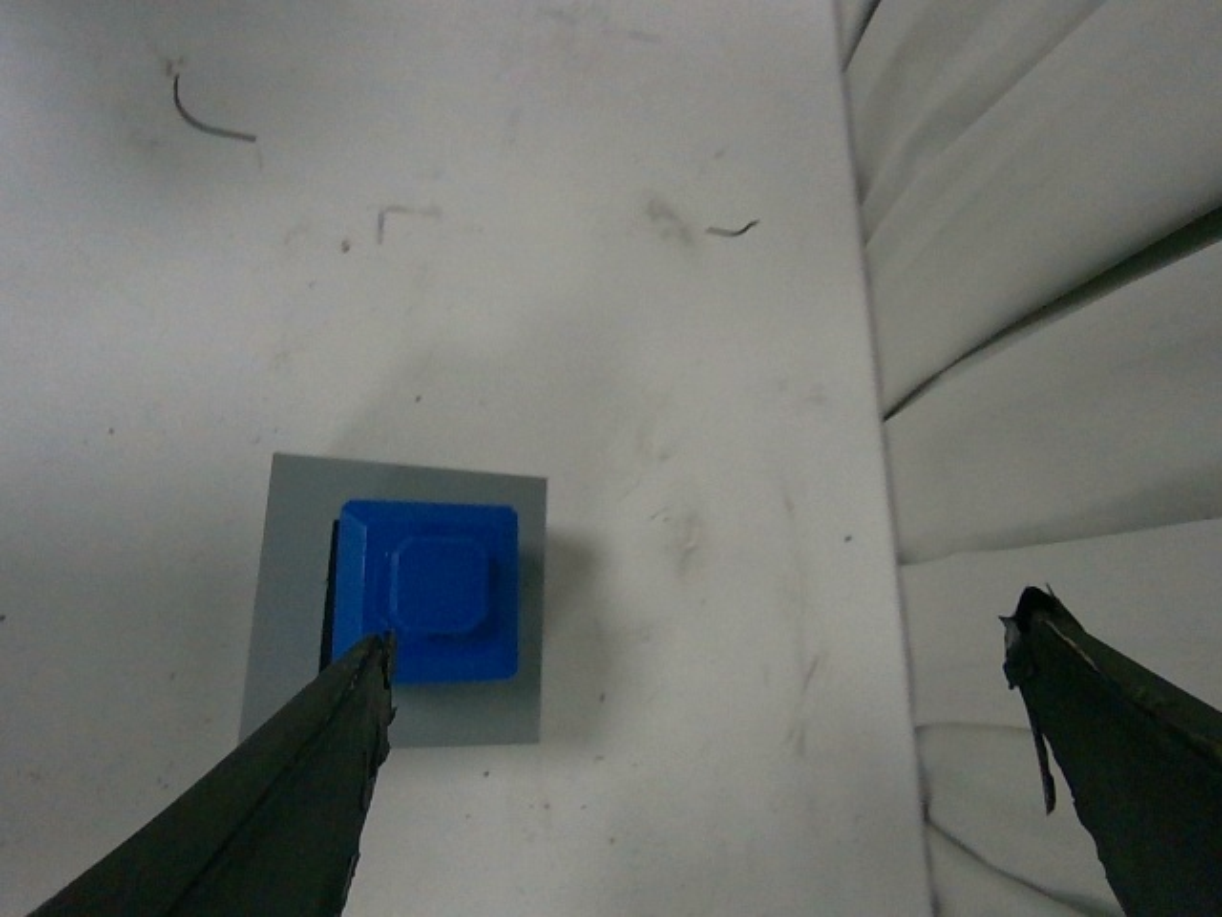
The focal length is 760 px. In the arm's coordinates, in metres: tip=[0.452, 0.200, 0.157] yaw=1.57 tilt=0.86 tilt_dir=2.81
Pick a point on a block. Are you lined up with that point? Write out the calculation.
Block: pixel (430, 593)
Spot straight below the gripper: (498, 659)
Offset right in the picture ~ -0.020 m
Offset up in the picture ~ 0.014 m
Picture right, in the arm's axes = (cos(yaw), sin(yaw)) = (cos(1.57), sin(1.57)) = (0.001, 1.000)
Picture up, in the arm's axes = (-sin(yaw), cos(yaw)) = (-1.000, 0.001)
Move = offset right * picture right + offset up * picture up = -0.020 * (0.001, 1.000) + 0.014 * (-1.000, 0.001) = (-0.014, -0.020) m
New position = tip + move = (0.452, 0.200) + (-0.014, -0.020) = (0.438, 0.180) m
Distance to move = sqrt((-0.014)**2 + (-0.020)**2) = 0.024 m
Lined up (within 0.02 m)? 0.024 >= 0.02, so no
